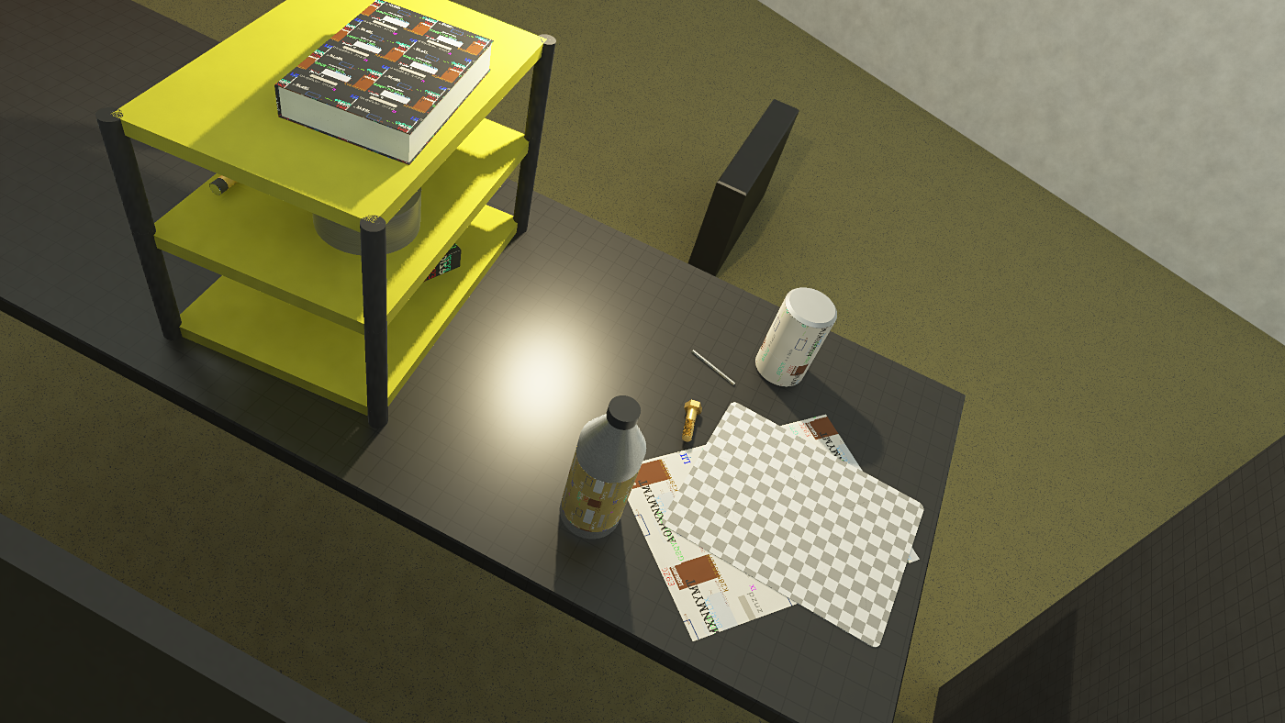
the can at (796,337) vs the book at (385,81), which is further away the can
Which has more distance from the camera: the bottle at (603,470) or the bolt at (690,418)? the bolt
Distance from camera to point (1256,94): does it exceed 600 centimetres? no
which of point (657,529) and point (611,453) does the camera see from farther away point (657,529)
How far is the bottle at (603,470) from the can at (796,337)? 34.1 centimetres
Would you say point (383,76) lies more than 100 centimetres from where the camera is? no
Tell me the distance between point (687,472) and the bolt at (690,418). 6.9 centimetres
